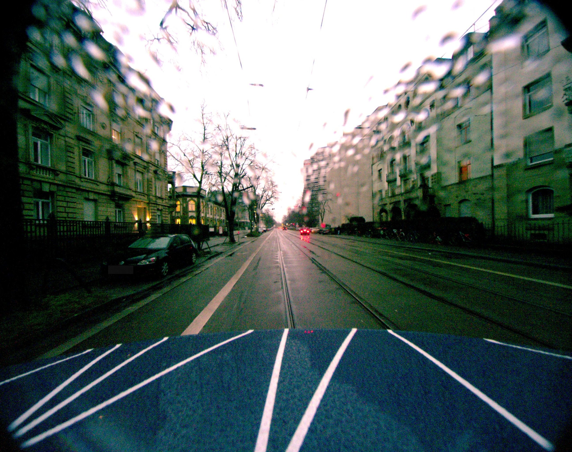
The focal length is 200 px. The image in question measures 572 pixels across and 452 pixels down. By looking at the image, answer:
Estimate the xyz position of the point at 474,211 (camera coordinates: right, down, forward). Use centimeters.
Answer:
(1635, -150, 1755)

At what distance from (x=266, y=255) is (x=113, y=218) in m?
15.9

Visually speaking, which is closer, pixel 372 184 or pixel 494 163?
pixel 494 163

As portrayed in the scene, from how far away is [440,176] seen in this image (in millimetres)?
20676

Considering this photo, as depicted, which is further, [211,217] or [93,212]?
[211,217]

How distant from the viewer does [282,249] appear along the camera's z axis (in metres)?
14.9

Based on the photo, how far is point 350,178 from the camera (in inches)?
1959

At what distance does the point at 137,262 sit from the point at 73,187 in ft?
46.0

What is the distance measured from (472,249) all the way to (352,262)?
7801mm

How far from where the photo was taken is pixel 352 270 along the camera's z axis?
7484mm

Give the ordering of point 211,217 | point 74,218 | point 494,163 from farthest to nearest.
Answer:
point 211,217 > point 494,163 > point 74,218

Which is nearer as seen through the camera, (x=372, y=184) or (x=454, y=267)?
(x=454, y=267)

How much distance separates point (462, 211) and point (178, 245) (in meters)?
23.6

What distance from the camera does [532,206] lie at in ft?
45.8

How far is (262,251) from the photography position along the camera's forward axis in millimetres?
14241

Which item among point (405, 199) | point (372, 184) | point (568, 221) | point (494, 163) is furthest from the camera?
point (372, 184)

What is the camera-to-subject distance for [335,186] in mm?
63852

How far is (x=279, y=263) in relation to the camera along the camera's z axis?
9.30m

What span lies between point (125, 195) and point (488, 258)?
26.7 m

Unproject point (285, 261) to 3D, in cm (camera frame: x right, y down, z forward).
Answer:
(-10, 162, 972)

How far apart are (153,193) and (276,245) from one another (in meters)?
17.1

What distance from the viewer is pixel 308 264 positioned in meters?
8.82

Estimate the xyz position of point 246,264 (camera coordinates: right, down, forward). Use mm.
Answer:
(-1856, 1663, 9193)
